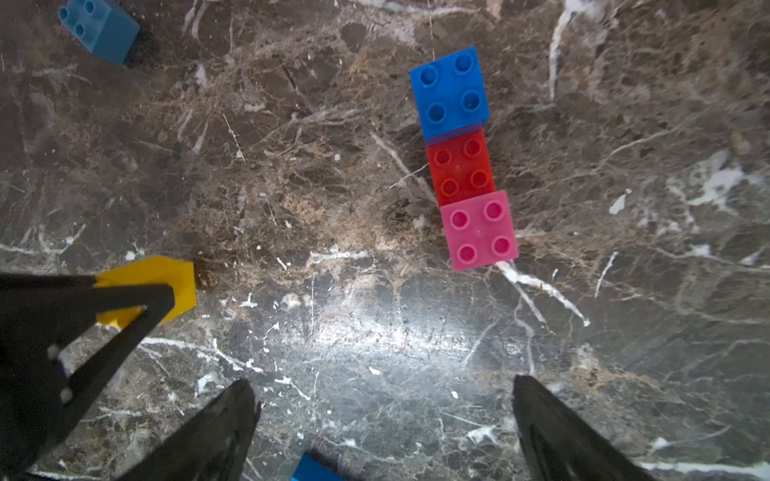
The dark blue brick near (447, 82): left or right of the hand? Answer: Should be right.
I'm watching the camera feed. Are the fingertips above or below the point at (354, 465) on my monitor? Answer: In the image, the fingertips are above the point at (354, 465).
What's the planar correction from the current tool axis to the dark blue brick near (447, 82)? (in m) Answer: Shift 0.030 metres right and 0.093 metres up.
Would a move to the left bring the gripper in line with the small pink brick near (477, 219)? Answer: nope
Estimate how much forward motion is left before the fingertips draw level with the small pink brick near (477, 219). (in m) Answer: About 0.062 metres, forward only.
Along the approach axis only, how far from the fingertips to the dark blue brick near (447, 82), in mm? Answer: It's 86 millimetres.
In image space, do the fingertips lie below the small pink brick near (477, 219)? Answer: Yep.
